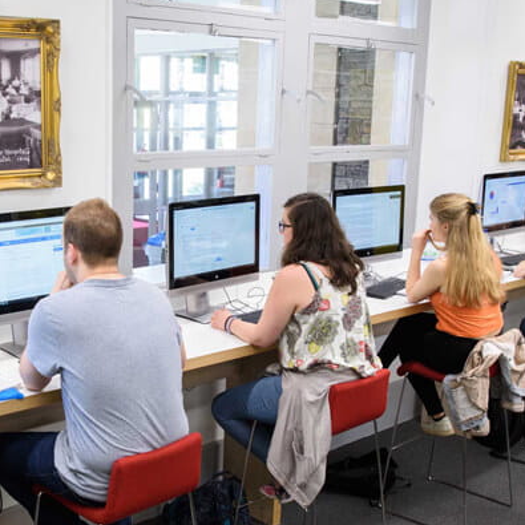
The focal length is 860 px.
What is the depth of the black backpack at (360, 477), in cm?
365.8
